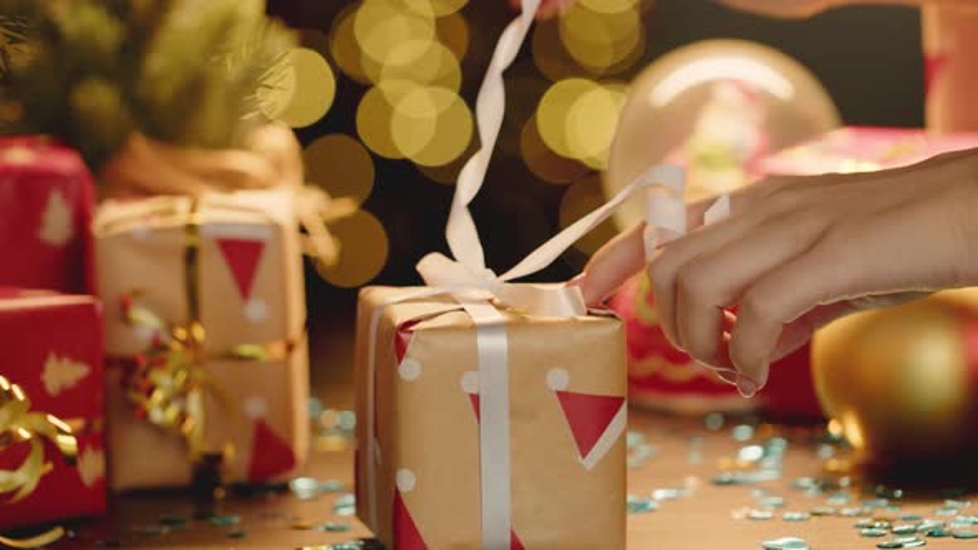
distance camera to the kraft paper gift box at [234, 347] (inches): 34.3
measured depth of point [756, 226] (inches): 27.1
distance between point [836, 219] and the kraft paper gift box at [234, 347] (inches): 11.2
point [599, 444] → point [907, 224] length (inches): 5.6
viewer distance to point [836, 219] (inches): 26.6
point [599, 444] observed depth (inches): 29.6
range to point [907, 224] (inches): 26.2
